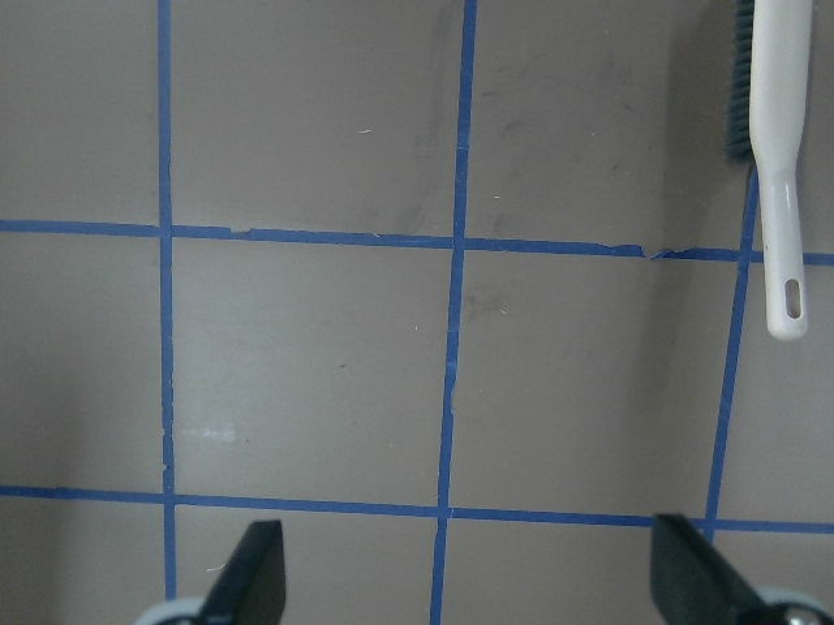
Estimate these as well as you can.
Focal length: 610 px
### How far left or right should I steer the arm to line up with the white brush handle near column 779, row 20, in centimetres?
23.7 centimetres to the right

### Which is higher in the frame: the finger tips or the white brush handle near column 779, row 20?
the white brush handle near column 779, row 20

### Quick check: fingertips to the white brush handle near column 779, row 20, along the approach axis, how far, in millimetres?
287 millimetres

